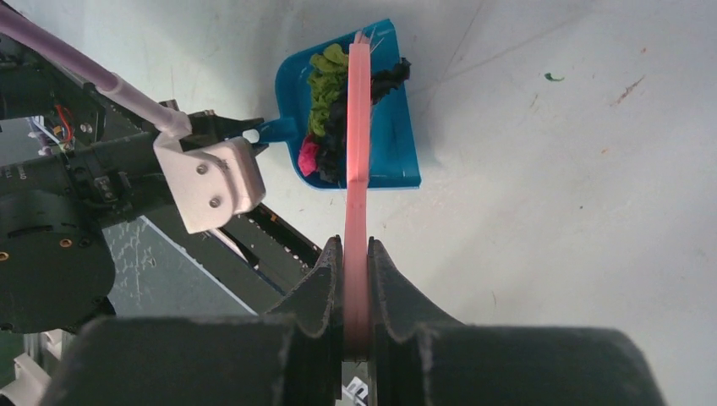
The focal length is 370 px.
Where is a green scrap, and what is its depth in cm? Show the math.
Location: (330, 63)
Edge pixels: (320, 135), (331, 45)
Span in the image = √((331 - 320)² + (135 - 45)²) = 91 px
True span ≈ 7.2 cm
Depth = focal length · true span / span in the image = 370 · 7.2 / 91 = 29.3 cm
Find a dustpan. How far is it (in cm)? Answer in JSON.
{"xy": [394, 173], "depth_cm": 31.4}
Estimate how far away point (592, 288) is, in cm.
28.9
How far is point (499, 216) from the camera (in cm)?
30.0
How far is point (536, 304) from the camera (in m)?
0.31
